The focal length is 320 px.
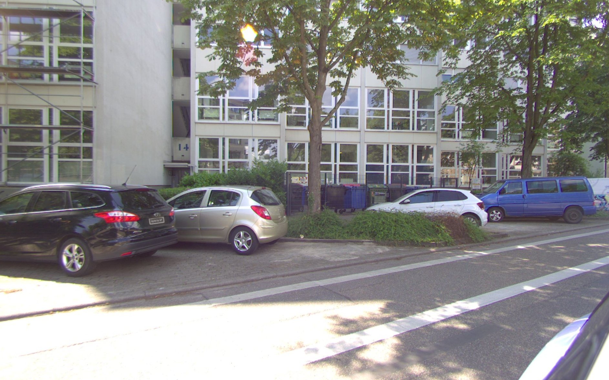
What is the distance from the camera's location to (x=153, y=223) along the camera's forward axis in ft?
18.8

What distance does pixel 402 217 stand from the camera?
8619 mm

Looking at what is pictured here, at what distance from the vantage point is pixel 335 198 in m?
15.1

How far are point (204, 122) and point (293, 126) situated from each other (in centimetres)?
576

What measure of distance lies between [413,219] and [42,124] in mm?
13716

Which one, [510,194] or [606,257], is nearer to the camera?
[606,257]

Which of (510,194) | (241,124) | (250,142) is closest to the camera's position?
(510,194)

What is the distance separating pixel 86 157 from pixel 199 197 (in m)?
7.18

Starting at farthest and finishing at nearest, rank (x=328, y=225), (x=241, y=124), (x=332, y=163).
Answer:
(x=332, y=163) > (x=241, y=124) > (x=328, y=225)

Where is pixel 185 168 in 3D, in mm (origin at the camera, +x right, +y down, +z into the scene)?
(-7476, -1338, 20024)

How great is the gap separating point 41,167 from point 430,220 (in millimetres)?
14028

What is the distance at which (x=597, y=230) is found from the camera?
35.9ft

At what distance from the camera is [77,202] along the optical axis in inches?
211

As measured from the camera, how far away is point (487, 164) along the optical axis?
915 inches

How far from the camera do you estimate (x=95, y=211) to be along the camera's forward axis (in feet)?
17.1

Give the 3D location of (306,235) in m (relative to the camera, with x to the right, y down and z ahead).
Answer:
(0.06, 1.23, 8.99)

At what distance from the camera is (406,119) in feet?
72.9

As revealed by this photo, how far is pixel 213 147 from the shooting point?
24.5 m

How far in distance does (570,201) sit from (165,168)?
2026 centimetres

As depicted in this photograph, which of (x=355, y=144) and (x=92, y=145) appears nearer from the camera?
(x=92, y=145)

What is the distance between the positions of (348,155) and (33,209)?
2197cm

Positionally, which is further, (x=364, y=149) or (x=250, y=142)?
(x=250, y=142)

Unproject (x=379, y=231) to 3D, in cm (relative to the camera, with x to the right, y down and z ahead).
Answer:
(197, 104, 840)
